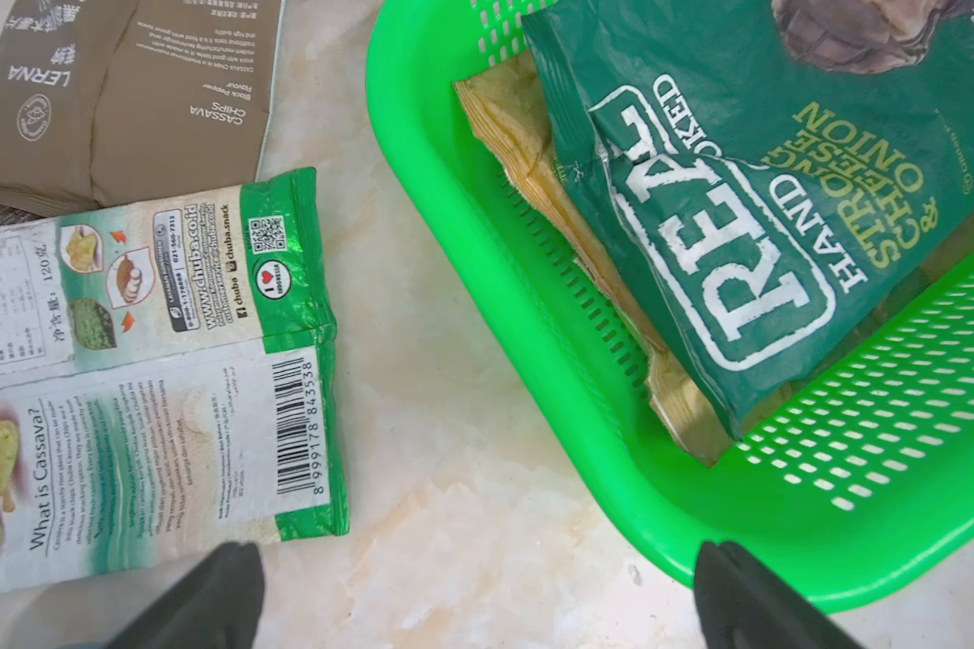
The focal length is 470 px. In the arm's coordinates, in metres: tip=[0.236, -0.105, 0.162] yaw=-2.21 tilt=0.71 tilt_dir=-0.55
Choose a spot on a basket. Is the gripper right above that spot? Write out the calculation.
Basket: pixel (970, 401)
Where the gripper would land: (484, 462)
Offset right in the picture ≈ 0.176 m
Offset up in the picture ≈ 0.027 m
Picture right, in the arm's axes = (cos(yaw), sin(yaw)) = (cos(-2.21), sin(-2.21)) = (-0.597, -0.803)
Picture up, in the arm's axes = (-sin(yaw), cos(yaw)) = (0.803, -0.597)
Move = offset right × picture right + offset up × picture up = 0.176 × (-0.597, -0.803) + 0.027 × (0.803, -0.597) = (-0.083, -0.157) m
New position = tip + move = (0.236, -0.105) + (-0.083, -0.157) = (0.153, -0.262) m
Length of the move = √((-0.083)² + (-0.157)²) = 0.178 m
Lined up (within 0.02 m)? 0.178 ≥ 0.02, so no
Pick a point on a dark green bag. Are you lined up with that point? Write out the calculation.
Dark green bag: pixel (806, 79)
Where the gripper would land: (484, 462)
Offset right in the picture ≈ 0.152 m
Offset up in the picture ≈ 0.163 m
Picture right, in the arm's axes = (cos(yaw), sin(yaw)) = (cos(-2.21), sin(-2.21)) = (-0.597, -0.803)
Picture up, in the arm's axes = (-sin(yaw), cos(yaw)) = (0.803, -0.597)
Move = offset right × picture right + offset up × picture up = 0.152 × (-0.597, -0.803) + 0.163 × (0.803, -0.597) = (0.040, -0.219) m
New position = tip + move = (0.236, -0.105) + (0.040, -0.219) = (0.276, -0.324) m
Length of the move = √(0.040² + (-0.219)²) = 0.223 m
Lined up (within 0.02 m)? 0.223 ≥ 0.02, so no
